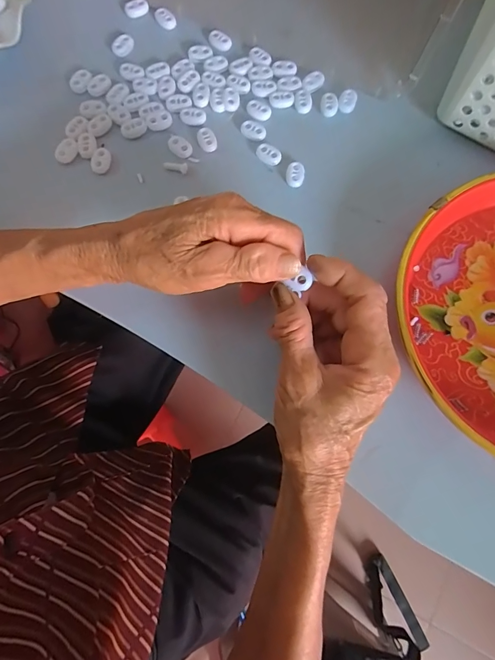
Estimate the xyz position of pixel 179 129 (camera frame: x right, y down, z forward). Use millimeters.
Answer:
(-59, -173, 324)

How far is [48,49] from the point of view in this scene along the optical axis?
335 millimetres

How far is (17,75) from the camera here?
0.322 m

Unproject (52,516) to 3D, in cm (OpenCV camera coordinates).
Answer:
(-15.0, 14.4, 28.9)

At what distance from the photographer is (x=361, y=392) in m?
0.206

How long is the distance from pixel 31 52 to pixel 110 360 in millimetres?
320

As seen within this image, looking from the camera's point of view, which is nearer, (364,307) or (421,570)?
(364,307)

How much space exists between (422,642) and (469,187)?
1013 millimetres

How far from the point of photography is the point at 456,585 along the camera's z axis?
989 millimetres

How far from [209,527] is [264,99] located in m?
0.445

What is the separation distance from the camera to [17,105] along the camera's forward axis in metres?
0.322

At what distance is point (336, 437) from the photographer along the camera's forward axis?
20.8 centimetres

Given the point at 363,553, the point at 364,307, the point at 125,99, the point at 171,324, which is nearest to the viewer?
the point at 364,307

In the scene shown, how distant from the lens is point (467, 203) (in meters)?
0.286

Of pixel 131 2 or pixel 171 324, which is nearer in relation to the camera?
pixel 171 324

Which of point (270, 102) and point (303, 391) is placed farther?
point (270, 102)

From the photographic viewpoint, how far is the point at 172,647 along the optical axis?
36.9 cm

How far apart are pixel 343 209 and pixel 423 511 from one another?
23.5 cm

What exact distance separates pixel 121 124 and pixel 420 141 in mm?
258

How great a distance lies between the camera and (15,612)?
228 millimetres

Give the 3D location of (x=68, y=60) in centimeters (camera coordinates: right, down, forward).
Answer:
(-16.1, -24.2, 33.9)

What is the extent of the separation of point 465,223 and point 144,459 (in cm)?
39.8

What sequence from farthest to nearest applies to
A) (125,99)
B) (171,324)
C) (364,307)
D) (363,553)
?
(363,553) > (125,99) > (171,324) > (364,307)
